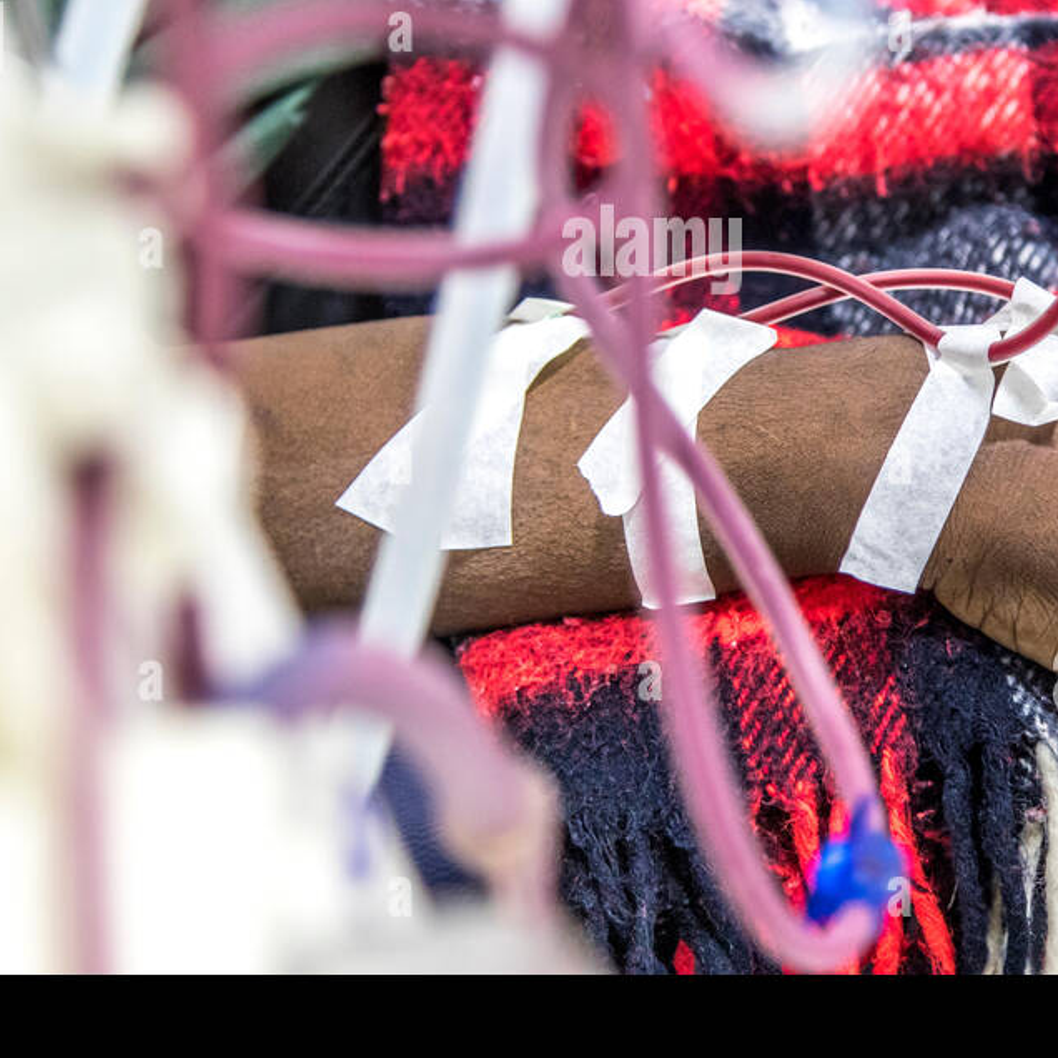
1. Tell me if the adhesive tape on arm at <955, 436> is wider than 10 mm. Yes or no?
yes
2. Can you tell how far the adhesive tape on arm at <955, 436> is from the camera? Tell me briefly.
Close to 586 mm.
